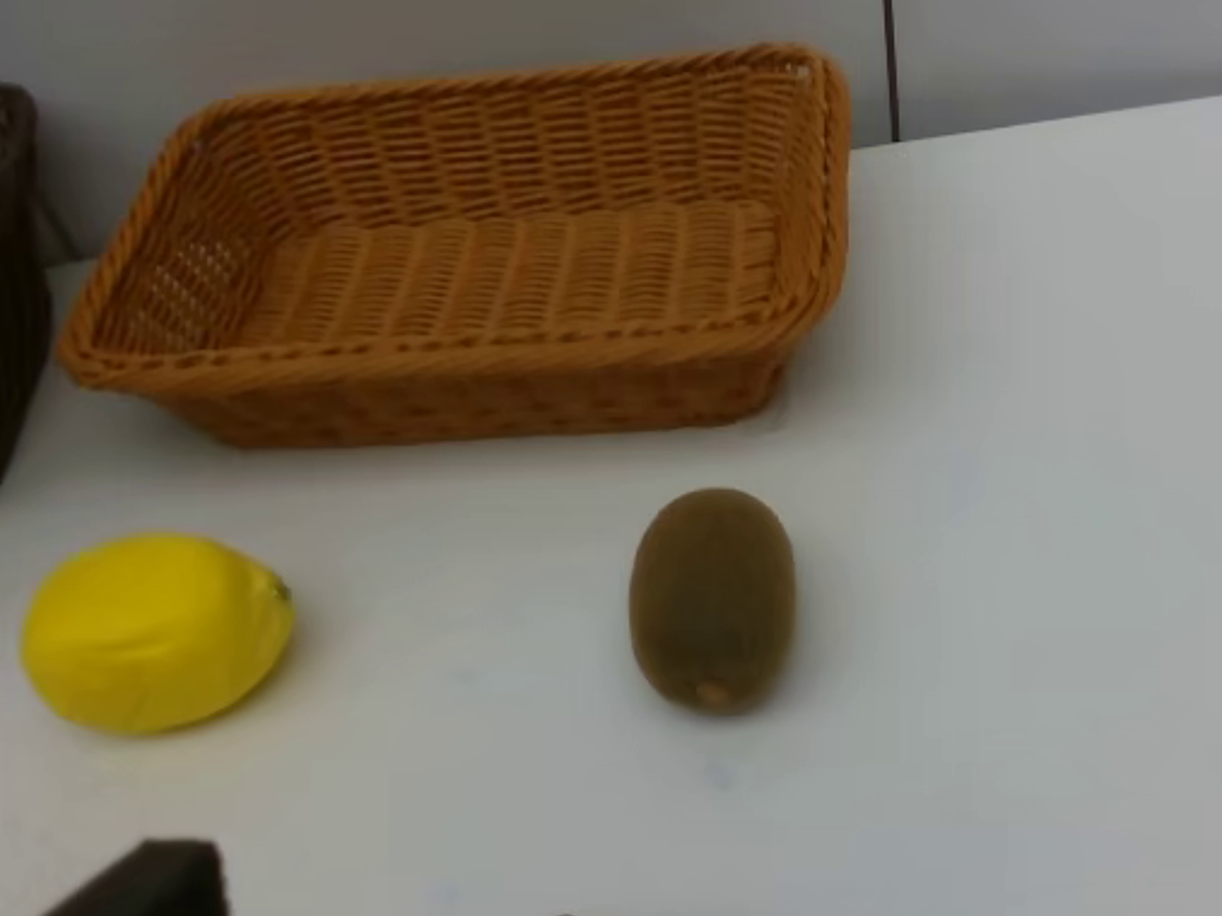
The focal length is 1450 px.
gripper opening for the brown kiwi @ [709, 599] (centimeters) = 5
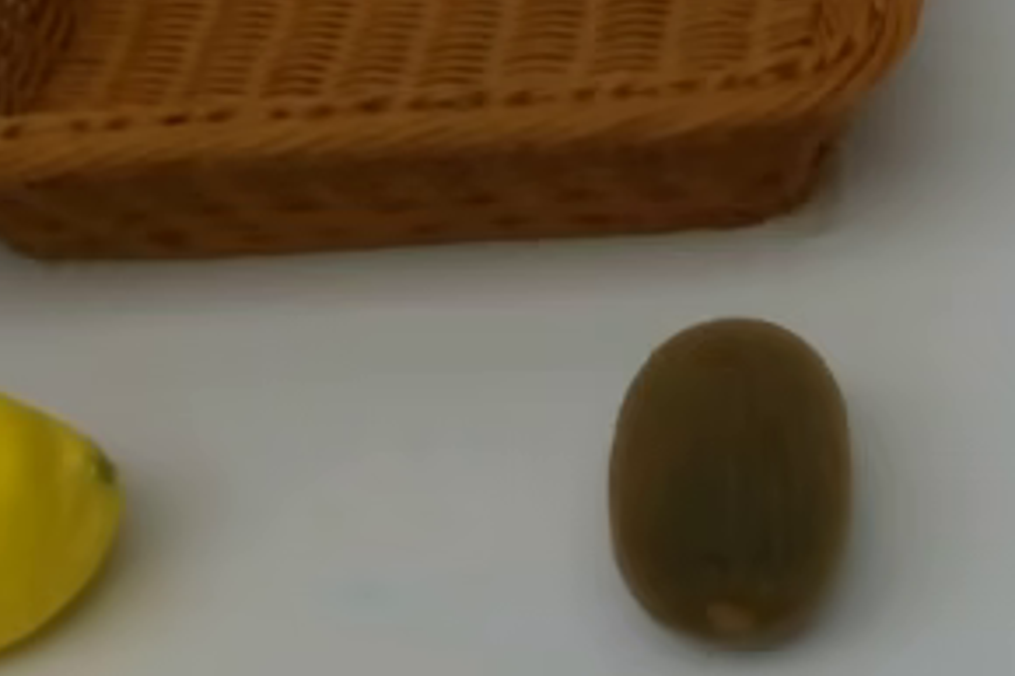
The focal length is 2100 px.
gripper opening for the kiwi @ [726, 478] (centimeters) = 5
